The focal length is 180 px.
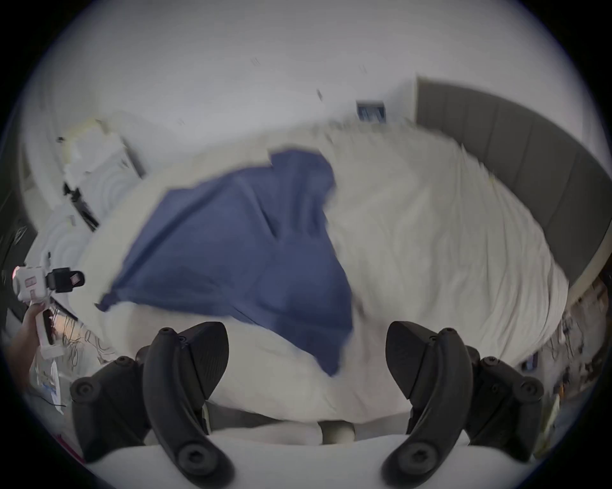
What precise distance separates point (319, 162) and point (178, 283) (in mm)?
458

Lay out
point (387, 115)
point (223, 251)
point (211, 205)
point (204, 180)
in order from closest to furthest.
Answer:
1. point (223, 251)
2. point (211, 205)
3. point (204, 180)
4. point (387, 115)

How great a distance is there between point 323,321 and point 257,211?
0.26 meters

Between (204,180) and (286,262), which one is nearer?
(286,262)

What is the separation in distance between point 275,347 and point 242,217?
0.27 m

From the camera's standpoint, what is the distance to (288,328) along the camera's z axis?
0.22 metres

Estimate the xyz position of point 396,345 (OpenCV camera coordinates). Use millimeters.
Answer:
(53, 59, 87)

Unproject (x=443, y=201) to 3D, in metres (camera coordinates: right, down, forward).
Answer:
(0.314, -0.100, 0.329)

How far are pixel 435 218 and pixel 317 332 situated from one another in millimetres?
311

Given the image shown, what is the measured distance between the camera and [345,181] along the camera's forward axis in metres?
0.42

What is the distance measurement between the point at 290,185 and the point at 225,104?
99.6 cm

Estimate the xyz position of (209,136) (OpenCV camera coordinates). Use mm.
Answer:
(-672, -756, 1001)

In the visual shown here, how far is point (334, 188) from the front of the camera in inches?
16.01

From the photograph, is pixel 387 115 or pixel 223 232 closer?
pixel 223 232

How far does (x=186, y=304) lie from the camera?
0.26 meters

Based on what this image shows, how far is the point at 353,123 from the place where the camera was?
0.80m

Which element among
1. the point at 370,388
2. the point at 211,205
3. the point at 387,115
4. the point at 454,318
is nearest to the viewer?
the point at 370,388

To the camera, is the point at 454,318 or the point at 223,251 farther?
the point at 223,251

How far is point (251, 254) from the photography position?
0.31 metres

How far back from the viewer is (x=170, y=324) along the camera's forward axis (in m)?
0.23

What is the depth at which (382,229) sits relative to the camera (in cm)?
31.1

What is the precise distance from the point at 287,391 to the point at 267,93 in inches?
50.41

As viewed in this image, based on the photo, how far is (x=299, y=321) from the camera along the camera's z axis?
0.23 m
